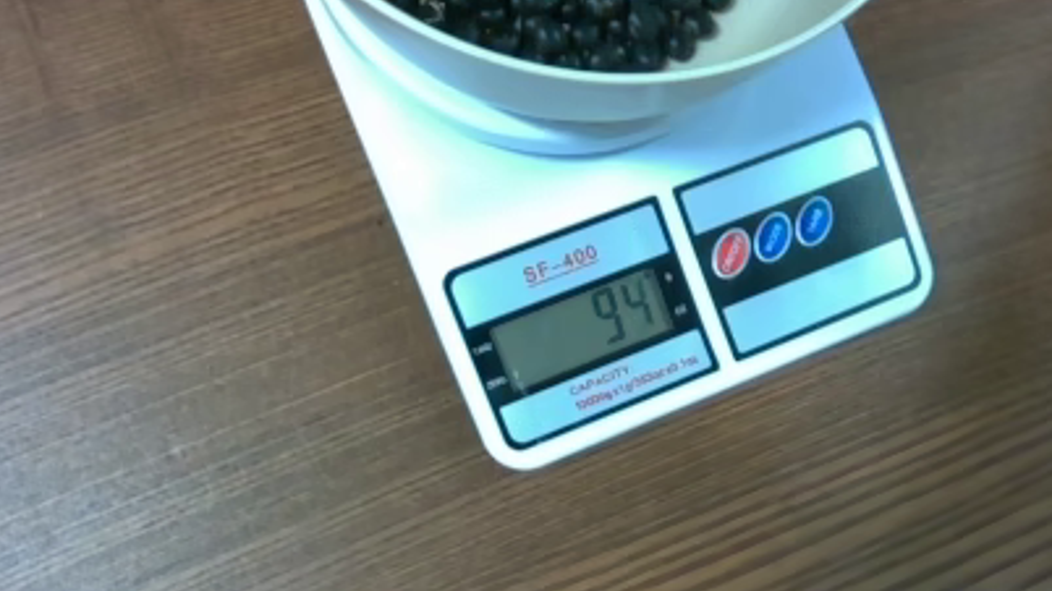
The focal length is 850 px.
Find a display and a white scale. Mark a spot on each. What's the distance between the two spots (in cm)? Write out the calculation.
Display: at (608, 320), depth ≈ 25.1 cm
White scale: at (642, 268), depth ≈ 25.2 cm
Difference in the image plane ≈ 1.9 cm
Depth difference = 25.2 - 25.1 = 0.1 cm
Total distance = √(difference in the image plane² + depth difference²) = √(1.9² + 0.1²) = 1.9 cm
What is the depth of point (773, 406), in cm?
27.7
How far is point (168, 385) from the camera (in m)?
0.25
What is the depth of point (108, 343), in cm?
24.7
